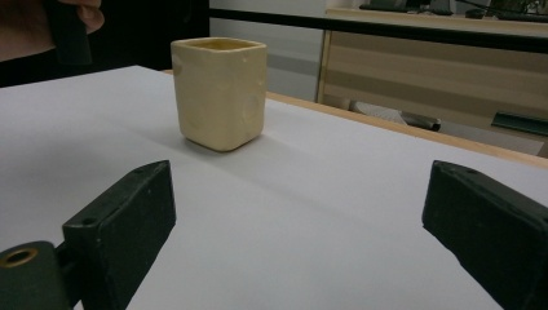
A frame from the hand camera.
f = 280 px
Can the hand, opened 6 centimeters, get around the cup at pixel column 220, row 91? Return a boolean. False
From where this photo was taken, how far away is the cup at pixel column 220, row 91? The depth is 27.3 centimeters.
